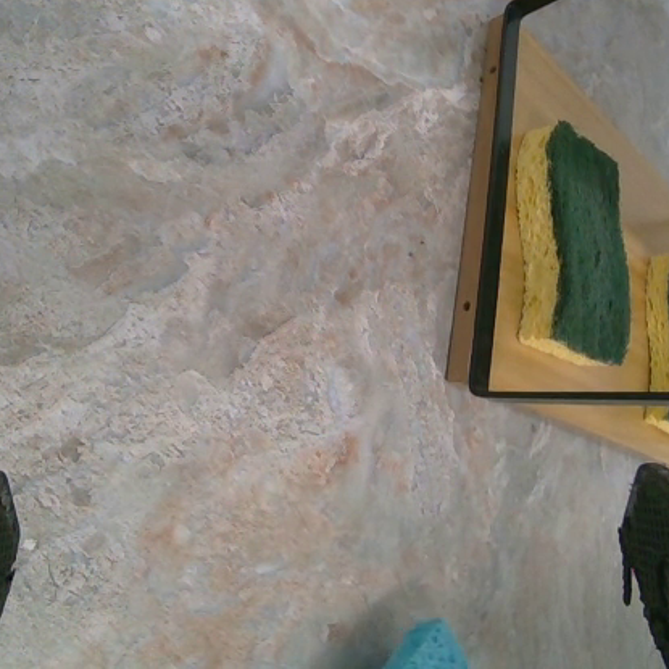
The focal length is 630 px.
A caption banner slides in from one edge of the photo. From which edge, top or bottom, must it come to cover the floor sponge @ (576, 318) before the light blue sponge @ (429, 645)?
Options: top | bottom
top

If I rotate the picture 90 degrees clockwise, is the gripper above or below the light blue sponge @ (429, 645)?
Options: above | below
above

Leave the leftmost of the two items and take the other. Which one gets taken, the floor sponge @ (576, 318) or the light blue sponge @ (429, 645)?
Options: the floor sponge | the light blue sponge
the floor sponge

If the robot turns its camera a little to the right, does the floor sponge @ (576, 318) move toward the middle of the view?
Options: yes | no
yes

